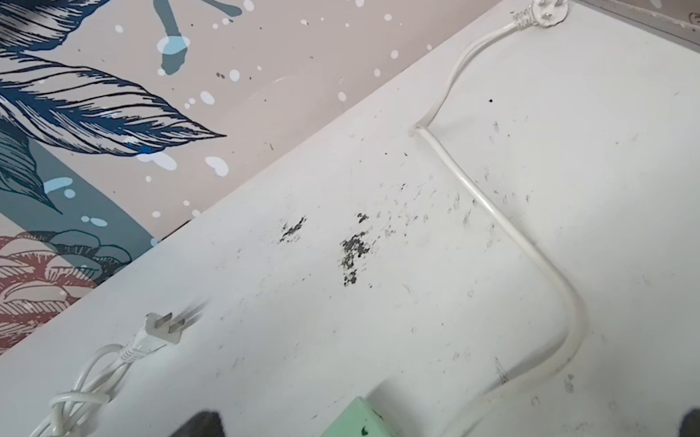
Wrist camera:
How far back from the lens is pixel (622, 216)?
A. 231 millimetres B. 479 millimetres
A.

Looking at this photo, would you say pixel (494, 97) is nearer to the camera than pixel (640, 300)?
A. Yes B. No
B.

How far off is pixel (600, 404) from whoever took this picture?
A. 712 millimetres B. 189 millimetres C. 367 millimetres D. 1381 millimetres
B.

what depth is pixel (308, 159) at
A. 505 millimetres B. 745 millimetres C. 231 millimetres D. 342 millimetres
A.

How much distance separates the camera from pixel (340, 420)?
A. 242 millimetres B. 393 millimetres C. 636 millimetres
A.

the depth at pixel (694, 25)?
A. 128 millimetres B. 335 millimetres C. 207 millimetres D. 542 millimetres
B.

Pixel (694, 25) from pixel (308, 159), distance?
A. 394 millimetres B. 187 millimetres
A.

